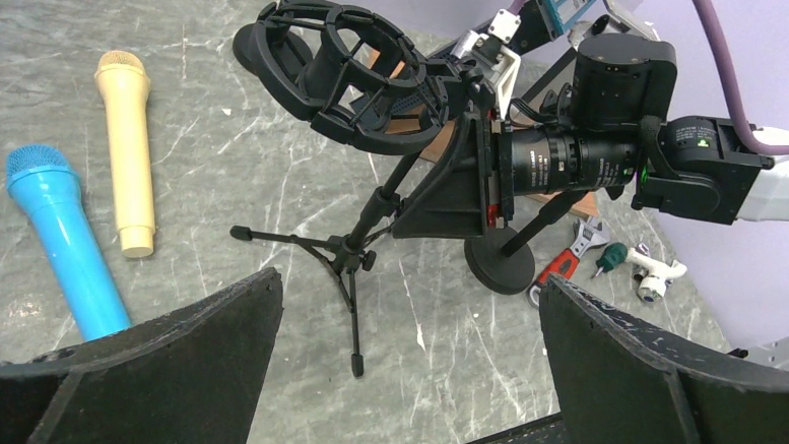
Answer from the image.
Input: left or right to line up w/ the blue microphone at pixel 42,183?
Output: left
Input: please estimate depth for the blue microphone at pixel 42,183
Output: 0.366 m
